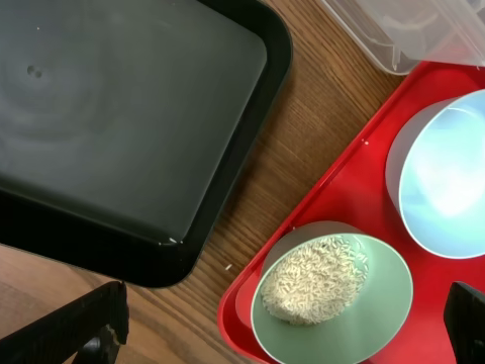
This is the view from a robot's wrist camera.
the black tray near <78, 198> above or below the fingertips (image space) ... above
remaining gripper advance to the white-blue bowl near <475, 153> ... 17.5 cm
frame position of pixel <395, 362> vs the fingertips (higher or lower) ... lower
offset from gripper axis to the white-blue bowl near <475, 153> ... 15.0 cm right / 2.1 cm down
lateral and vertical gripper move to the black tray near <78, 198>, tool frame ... 14.5 cm left / 3.6 cm down
